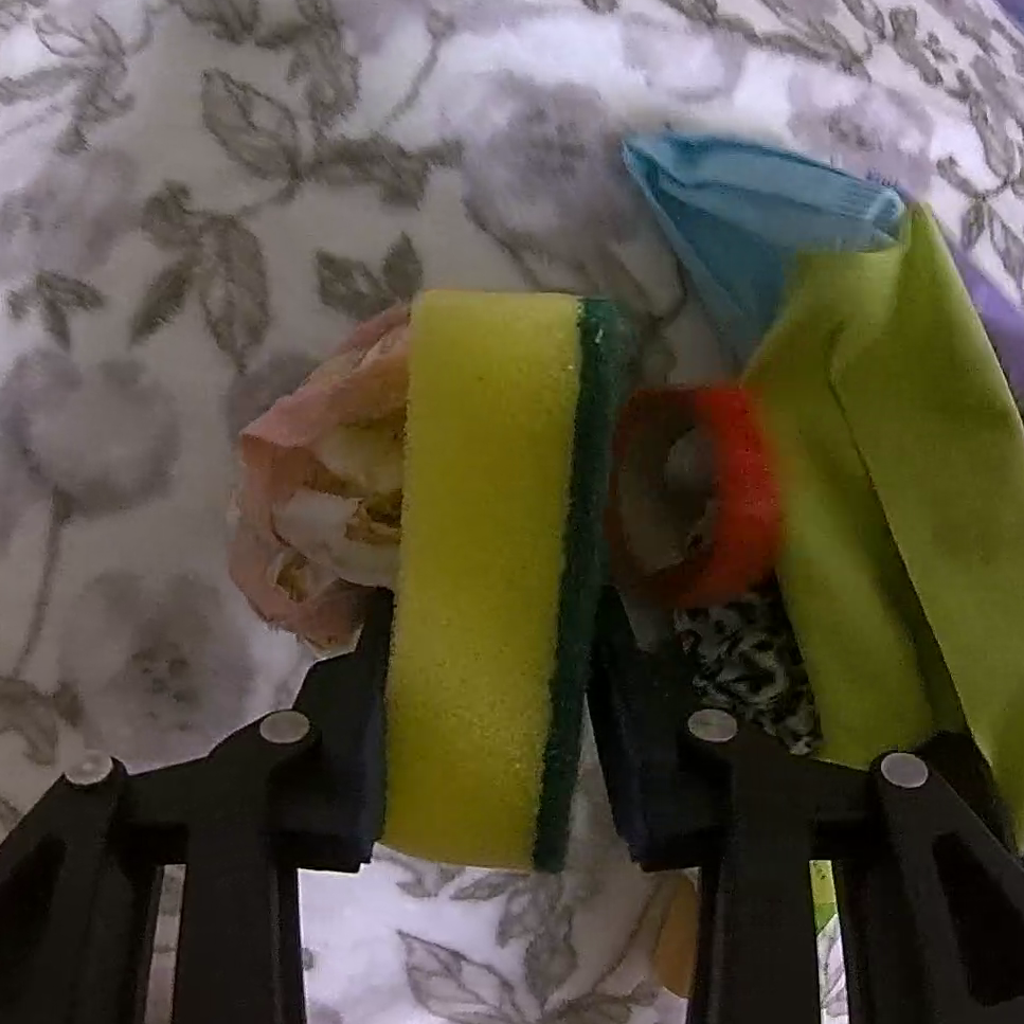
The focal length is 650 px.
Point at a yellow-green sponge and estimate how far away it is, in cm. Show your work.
Location: (512, 377)
Edge pixels: (399, 573), (601, 586)
Size in pixels = sqrt((601 - 399)^2 + (586 - 573)^2) = 202 px
True size ≈ 2.8 cm
Depth = focal length * true size / size in pixels = 650 * 2.8 / 202 = 9.0 cm
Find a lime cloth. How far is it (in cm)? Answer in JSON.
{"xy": [917, 559], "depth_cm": 11.2}
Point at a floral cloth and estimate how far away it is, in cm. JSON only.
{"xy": [311, 23], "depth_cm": 18.5}
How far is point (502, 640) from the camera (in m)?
0.086
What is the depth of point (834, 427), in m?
0.131
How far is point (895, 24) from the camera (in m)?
0.228
